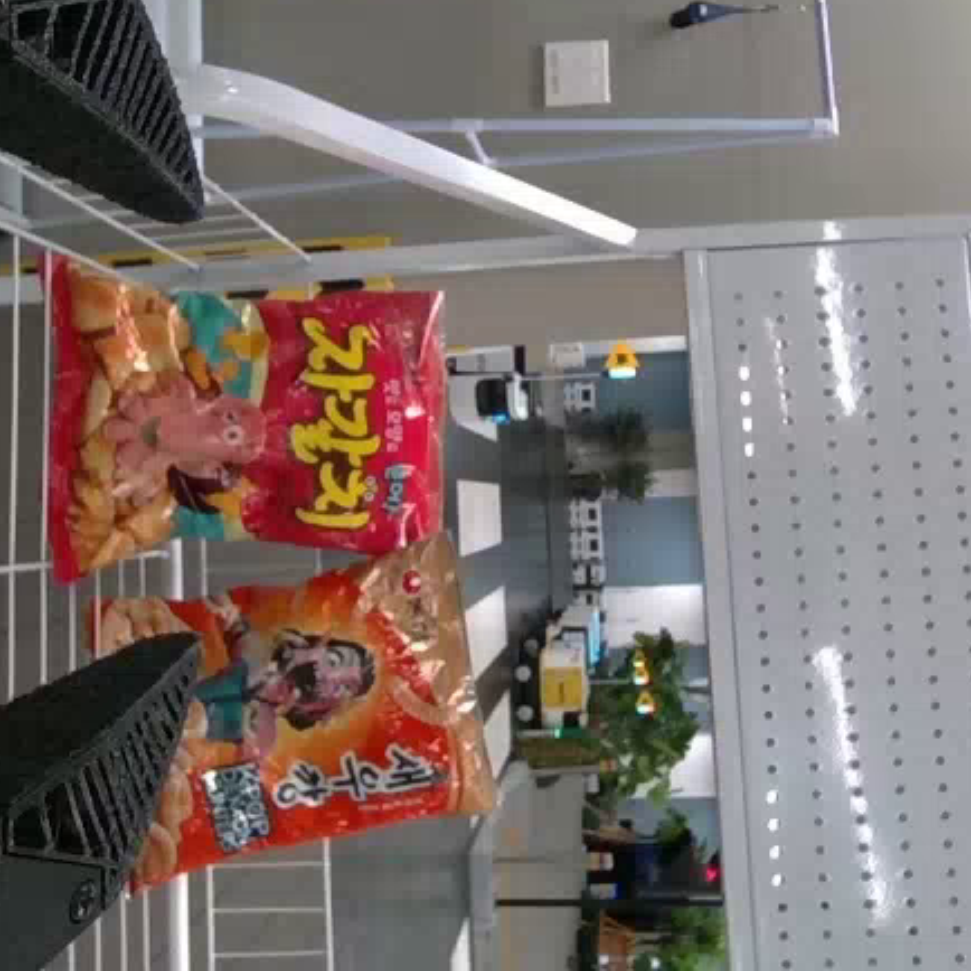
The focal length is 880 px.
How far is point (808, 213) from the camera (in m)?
1.532
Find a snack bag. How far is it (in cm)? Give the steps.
Pixel: (334, 719)
Endpoints: (270, 587), (317, 838)
Size in pixels = √((317 - 270)² + (838 - 587)²) = 255 px
True size ≈ 14.9 cm
Depth = focal length × true size / size in pixels = 880 × 14.9 / 255 = 51.4 cm
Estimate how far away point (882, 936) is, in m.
0.512
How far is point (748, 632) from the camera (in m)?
0.532
